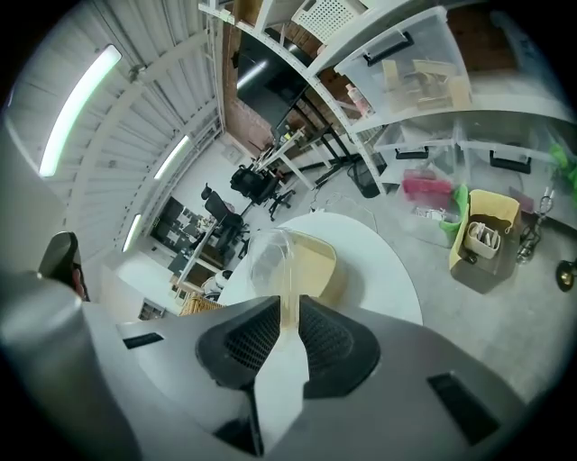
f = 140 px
What depth does the camera see the spot at x=348, y=206 at (m)?
Answer:
Approx. 1.21 metres.
What's the distance from my viewpoint to the spot at x=173, y=153 (m)?
Answer:
Approx. 2.22 metres.
For this image, determine the depth of the spot at x=286, y=190. (Unit: m)
Answer:
Approx. 2.87 metres.
For this photo, is the spot at x=377, y=140 or the spot at x=164, y=229 closer to the camera?
Answer:
The spot at x=377, y=140.
